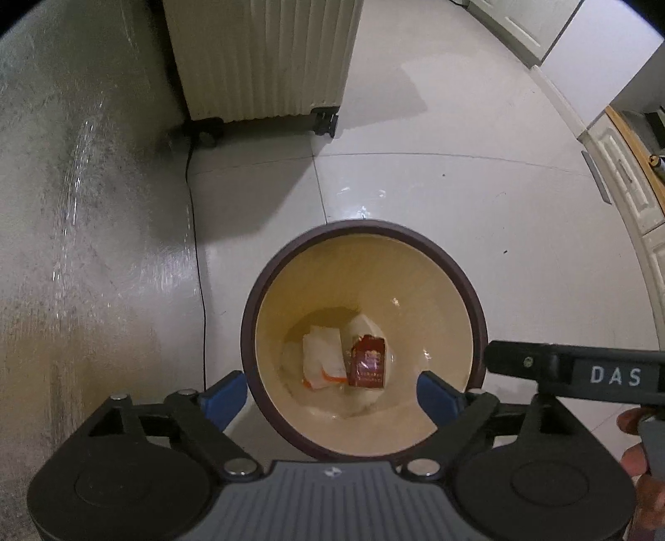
**Question:** Estimate the camera's range to the round trash bin at (266, 291). Give it in centimetres. Digits only.
**Answer:** 29.1

**Question:** Check if the cream ribbed suitcase at (262, 54) is closer to camera than the pale wall at (75, 208).
**Answer:** no

**Question:** How long would a straight line from the cream ribbed suitcase at (262, 54) to the point at (285, 424) be? Give it in centimetres. Digits only.
**Answer:** 59.5

